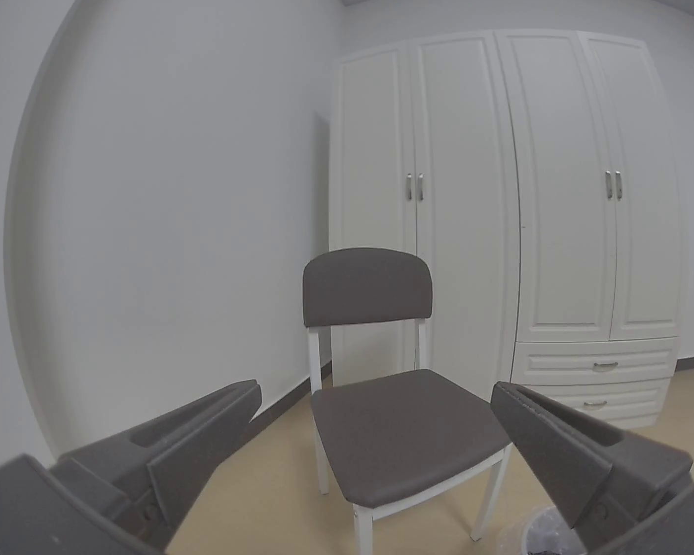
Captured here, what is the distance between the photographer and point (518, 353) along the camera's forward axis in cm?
84.4

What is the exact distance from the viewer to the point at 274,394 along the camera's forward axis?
1141 millimetres

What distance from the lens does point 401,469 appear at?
36.2cm

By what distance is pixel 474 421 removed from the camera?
464 millimetres

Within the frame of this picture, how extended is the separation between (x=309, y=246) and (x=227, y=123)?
2.391ft

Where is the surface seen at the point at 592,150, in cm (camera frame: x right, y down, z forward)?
(92.3, -47.5, 63.1)

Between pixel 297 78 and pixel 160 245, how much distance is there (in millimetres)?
1126

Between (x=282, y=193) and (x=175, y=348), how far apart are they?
31.13 inches

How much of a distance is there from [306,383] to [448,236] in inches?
42.02

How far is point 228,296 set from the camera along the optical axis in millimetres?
911

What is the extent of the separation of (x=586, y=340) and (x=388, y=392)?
80.6cm

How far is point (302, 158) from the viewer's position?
126.8 centimetres

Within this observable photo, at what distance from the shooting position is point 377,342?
3.582ft

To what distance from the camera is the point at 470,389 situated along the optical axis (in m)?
0.939

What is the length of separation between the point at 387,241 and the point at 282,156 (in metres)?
0.650

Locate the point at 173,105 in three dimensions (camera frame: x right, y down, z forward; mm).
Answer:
(-563, -526, 623)

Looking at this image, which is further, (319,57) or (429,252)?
(319,57)

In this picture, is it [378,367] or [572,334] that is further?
[378,367]

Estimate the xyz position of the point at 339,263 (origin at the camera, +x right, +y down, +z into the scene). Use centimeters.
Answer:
(-1.9, -3.5, 66.2)

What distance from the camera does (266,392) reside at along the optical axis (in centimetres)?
107.9

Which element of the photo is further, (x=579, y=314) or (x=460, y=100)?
(x=460, y=100)
